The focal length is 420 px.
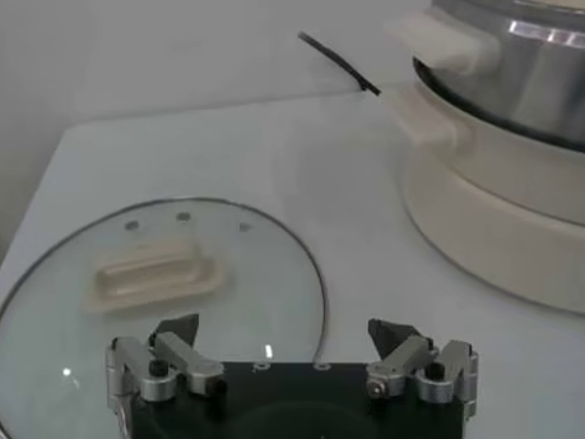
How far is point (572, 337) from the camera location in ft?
1.10

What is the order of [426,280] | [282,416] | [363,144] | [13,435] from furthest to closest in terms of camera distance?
[363,144]
[426,280]
[13,435]
[282,416]

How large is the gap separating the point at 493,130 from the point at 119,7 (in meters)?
0.47

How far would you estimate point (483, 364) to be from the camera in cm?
31.7

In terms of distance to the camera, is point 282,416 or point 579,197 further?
point 579,197

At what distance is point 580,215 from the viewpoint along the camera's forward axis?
29.9 centimetres

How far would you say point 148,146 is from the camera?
54.8 centimetres

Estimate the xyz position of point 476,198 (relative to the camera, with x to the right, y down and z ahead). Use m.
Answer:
(0.143, -0.016, 0.340)

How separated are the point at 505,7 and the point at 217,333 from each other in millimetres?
293

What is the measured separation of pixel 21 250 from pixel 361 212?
1.149 feet

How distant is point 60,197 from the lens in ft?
1.53

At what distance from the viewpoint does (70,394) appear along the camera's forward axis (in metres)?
0.28

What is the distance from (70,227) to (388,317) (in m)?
0.33

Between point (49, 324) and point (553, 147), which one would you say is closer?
point (553, 147)

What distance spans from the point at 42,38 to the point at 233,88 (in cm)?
25.7

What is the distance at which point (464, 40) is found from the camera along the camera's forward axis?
0.28 meters

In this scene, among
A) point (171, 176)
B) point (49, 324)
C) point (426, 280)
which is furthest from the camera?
point (171, 176)

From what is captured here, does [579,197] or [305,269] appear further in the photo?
[305,269]

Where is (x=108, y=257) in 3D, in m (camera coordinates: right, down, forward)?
(-0.145, 0.030, 0.322)

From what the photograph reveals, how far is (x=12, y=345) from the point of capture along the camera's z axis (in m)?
0.31

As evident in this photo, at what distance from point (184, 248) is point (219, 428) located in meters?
0.21

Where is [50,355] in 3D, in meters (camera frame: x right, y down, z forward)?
(-0.185, 0.104, 0.304)

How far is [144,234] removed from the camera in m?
0.40
